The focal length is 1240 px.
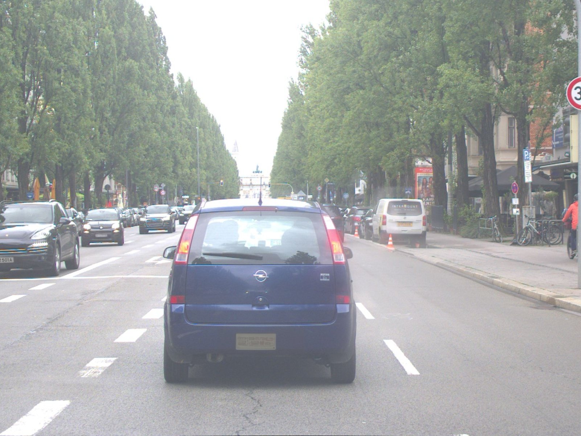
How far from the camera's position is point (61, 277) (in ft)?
86.7

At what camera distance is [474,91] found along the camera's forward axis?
47349 mm

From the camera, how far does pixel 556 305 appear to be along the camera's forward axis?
20.5 m

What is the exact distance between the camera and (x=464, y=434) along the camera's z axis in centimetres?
864

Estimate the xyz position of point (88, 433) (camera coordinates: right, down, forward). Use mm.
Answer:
(-1386, 1463, 8515)

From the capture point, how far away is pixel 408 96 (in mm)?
62790

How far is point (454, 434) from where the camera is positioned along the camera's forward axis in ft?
27.9

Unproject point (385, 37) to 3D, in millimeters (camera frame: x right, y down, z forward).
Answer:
(4784, -9013, 62591)

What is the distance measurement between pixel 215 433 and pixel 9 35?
64.6 meters

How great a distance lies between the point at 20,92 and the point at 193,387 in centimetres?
6821

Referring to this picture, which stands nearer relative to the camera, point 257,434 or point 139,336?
point 257,434

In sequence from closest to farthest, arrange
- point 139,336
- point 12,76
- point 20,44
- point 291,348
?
point 291,348 < point 139,336 < point 12,76 < point 20,44

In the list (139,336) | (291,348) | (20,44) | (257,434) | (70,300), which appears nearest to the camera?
(257,434)

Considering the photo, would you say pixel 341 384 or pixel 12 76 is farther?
pixel 12 76

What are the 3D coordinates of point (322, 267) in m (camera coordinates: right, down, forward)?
(0.26, 0.40, 10.08)

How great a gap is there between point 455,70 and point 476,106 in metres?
1.70

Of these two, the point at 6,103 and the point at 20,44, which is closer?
the point at 6,103

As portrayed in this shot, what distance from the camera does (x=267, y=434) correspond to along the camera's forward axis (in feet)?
28.1

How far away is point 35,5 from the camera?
77.3 meters

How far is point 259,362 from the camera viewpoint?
9913 mm

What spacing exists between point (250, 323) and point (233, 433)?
1518 millimetres

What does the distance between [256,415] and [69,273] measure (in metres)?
18.8

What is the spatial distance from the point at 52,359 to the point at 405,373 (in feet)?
12.0
